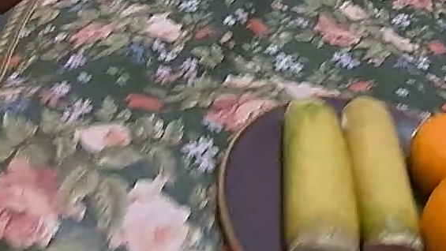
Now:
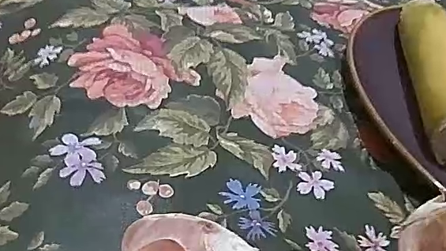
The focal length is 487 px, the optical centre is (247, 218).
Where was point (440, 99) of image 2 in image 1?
[296, 215]
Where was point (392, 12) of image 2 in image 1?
[281, 108]
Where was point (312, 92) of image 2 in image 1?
[185, 213]
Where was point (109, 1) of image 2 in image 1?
[17, 129]
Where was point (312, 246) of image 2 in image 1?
out of view
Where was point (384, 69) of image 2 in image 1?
[260, 178]
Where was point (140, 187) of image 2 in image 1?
out of view
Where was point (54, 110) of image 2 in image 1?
out of view
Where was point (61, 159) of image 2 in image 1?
out of view
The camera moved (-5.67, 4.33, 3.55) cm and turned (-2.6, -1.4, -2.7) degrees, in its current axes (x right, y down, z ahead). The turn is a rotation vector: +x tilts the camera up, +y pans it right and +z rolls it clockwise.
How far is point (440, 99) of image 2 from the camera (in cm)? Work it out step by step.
Match in image 1: (296, 215)
Lens distortion: too large to triangulate
Depth ≈ 20.2 cm
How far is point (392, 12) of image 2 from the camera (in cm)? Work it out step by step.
Match in image 1: (281, 108)
Lens distortion: too large to triangulate
Depth ≈ 27.1 cm
